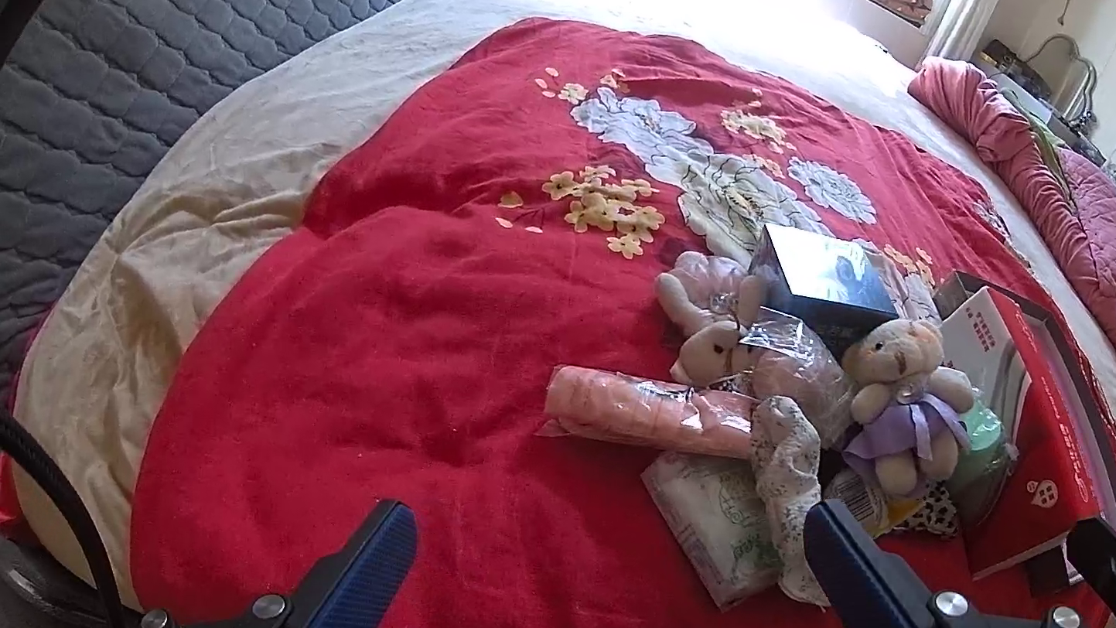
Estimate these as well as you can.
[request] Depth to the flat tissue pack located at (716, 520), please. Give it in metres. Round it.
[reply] It's about 0.19m away.
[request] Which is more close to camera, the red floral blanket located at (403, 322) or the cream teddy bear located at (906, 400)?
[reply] It's the cream teddy bear.
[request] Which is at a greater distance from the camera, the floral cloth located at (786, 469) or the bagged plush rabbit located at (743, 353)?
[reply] The bagged plush rabbit is the more distant one.
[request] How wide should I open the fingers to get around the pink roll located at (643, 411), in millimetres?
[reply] Maybe 31mm.
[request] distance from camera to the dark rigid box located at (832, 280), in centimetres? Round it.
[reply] Roughly 25cm from the viewpoint.
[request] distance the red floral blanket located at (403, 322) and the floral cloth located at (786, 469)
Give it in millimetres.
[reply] Just about 201mm.
